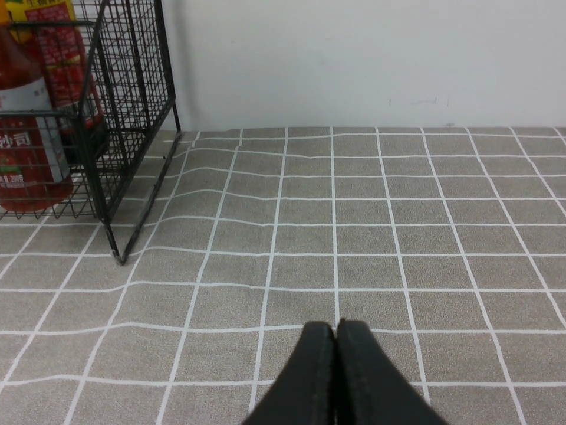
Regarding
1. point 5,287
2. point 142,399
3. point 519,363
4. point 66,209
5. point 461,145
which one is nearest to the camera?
point 519,363

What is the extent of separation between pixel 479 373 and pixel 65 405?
23.8 cm

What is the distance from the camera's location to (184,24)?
536 mm

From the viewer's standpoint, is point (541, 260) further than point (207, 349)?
Yes

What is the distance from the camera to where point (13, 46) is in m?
0.362

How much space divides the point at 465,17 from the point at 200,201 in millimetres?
313

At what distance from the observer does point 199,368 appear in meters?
0.324

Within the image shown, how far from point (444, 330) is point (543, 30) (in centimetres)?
35.0

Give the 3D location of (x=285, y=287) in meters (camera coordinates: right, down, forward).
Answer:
(0.002, 0.053, 0.380)

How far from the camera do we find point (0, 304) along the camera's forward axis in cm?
37.2

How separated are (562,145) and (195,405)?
45.6cm

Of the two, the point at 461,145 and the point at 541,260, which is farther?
the point at 461,145

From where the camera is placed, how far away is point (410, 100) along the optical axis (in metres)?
0.573

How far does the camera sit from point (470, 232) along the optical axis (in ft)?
1.406

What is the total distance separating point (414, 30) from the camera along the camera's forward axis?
20.86 inches

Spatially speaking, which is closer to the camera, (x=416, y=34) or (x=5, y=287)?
(x=5, y=287)

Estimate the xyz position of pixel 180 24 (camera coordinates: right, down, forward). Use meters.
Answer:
(-0.101, -0.185, 0.536)

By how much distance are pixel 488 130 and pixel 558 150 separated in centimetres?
7.4

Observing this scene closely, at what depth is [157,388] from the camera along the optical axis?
313mm

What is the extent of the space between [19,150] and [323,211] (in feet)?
0.768

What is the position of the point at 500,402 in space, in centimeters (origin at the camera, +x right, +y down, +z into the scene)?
(4.2, 3.7, 10.3)

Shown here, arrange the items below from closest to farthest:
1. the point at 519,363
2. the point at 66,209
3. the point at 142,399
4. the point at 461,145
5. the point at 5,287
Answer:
the point at 519,363 → the point at 142,399 → the point at 5,287 → the point at 66,209 → the point at 461,145

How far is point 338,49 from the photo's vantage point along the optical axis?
0.544 m
